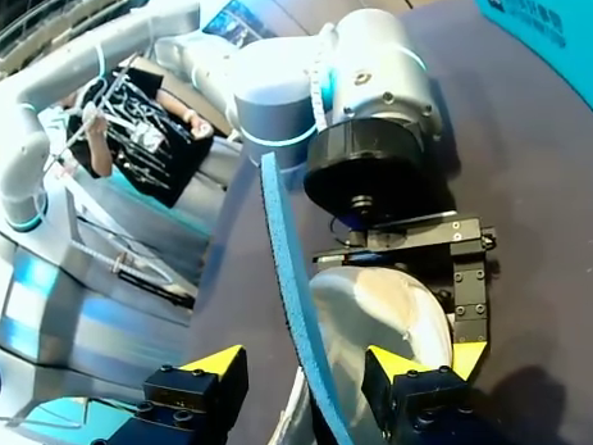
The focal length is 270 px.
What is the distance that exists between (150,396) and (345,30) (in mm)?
324

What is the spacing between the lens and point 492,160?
199 millimetres

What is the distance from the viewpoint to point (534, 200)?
0.155m

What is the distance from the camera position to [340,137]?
131mm

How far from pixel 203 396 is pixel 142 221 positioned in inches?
94.66

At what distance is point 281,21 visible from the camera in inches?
63.72

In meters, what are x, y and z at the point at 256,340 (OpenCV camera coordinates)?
(-0.049, 0.140, 0.300)

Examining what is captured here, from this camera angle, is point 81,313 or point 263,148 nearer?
point 263,148

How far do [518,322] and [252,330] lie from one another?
28.6 cm

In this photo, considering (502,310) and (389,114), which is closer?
(502,310)

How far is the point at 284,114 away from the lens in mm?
263

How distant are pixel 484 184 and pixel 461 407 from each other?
0.671 ft

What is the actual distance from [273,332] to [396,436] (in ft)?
0.794

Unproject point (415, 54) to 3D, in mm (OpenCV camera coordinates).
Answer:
(112, -166, 206)

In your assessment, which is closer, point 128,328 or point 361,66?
point 361,66

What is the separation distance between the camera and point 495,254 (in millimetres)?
165

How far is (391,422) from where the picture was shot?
0.214ft

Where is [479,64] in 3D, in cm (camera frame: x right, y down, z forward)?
(24.3, -22.5, 25.8)

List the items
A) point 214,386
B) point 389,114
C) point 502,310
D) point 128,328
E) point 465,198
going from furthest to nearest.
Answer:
point 128,328, point 465,198, point 389,114, point 502,310, point 214,386

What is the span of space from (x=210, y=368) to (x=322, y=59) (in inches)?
10.34

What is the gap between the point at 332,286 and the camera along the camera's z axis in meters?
0.109

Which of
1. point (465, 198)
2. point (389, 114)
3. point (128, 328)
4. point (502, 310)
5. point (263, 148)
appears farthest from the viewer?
point (128, 328)

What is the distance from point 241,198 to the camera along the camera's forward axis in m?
0.521
